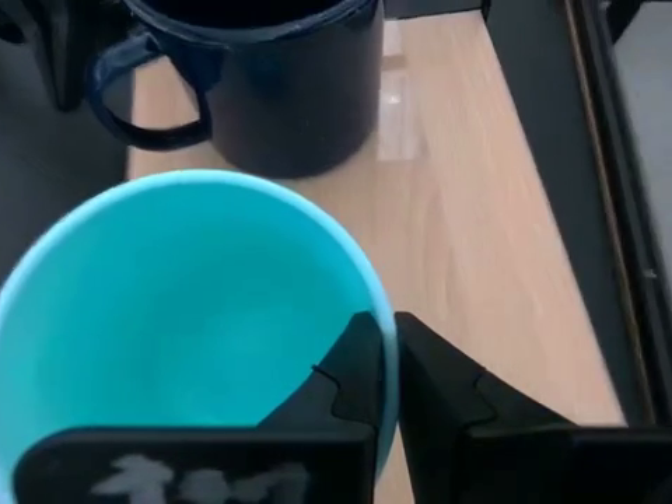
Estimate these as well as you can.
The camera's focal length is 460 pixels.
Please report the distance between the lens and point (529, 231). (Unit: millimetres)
205 millimetres, roughly.
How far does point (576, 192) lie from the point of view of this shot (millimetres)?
Looks like 337 millimetres.
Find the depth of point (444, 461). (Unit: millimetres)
Roughly 65 millimetres.
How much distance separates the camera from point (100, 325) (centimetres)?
The depth is 12.2 centimetres.
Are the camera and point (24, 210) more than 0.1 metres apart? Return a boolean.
True
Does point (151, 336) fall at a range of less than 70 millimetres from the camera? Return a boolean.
False
